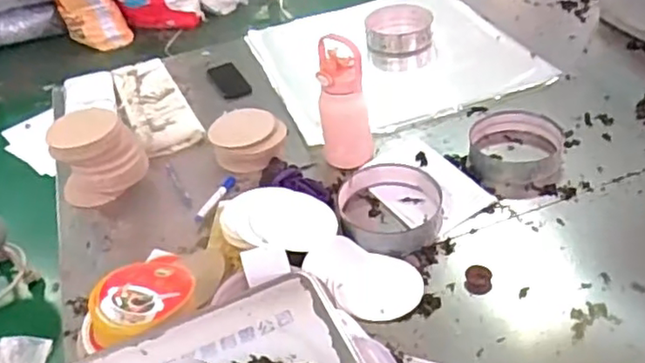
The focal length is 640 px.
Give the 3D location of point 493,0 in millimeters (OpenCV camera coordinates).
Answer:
(493, -521, 1839)

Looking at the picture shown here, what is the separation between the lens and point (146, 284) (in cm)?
91.0

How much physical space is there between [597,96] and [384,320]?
0.769 m

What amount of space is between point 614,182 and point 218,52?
3.418ft

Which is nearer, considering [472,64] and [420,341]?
[420,341]

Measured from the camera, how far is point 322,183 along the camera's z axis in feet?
4.112

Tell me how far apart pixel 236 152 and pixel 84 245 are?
1.114ft

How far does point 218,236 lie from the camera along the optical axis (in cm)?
113.5

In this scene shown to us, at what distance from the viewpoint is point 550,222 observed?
1119mm

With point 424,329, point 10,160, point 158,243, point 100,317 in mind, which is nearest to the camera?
point 100,317

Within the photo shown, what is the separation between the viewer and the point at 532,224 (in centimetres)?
112.2

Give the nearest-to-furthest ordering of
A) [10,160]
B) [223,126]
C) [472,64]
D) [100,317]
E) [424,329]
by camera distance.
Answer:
[100,317] < [424,329] < [223,126] < [472,64] < [10,160]

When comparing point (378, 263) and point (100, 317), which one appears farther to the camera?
point (378, 263)

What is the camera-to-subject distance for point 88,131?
117.7cm

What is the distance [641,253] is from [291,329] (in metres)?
0.698

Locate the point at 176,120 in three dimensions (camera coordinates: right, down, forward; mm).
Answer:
(-329, -136, 1439)

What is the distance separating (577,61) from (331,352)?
1.168 m

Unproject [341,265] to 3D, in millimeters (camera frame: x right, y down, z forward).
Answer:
(31, 139, 1059)

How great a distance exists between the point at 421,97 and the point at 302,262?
0.731 m

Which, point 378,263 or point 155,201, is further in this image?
point 155,201

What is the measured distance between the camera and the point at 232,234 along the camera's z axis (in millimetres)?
1080

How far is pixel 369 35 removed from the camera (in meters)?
1.646

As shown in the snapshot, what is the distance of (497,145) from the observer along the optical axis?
1.297 meters
